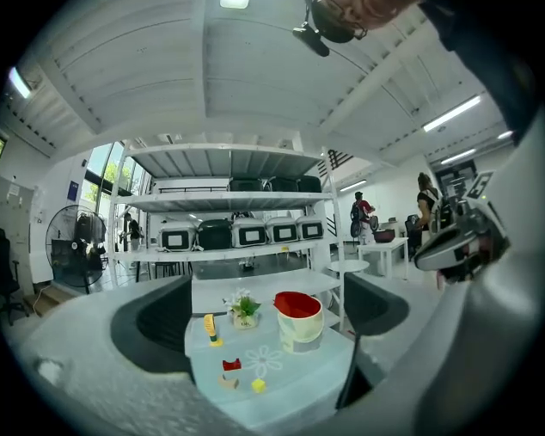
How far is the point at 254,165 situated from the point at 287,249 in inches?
36.93

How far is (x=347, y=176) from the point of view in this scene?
399.2 cm

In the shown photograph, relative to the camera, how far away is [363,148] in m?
2.503

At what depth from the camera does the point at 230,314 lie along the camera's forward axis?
1.781 ft

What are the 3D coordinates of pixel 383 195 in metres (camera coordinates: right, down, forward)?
(3.756, -0.733, 3.548)

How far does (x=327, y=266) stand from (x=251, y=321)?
120.4 cm

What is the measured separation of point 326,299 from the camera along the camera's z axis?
1509mm

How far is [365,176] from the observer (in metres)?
4.119

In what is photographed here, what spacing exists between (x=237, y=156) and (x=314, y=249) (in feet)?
4.663

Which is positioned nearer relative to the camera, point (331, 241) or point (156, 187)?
point (331, 241)

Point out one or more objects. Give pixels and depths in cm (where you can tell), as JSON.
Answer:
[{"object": "red block", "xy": [229, 364]}, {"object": "container", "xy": [296, 316], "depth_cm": 40.1}]

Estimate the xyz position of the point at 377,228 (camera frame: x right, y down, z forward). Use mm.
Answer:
(1913, 198, 1978)

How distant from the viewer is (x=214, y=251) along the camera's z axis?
2.848 feet

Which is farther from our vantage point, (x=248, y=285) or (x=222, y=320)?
(x=248, y=285)

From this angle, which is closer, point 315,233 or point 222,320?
point 222,320

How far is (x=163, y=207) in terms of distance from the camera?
1088 mm

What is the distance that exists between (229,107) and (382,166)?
15.332 ft

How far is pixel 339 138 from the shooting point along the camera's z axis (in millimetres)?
2217
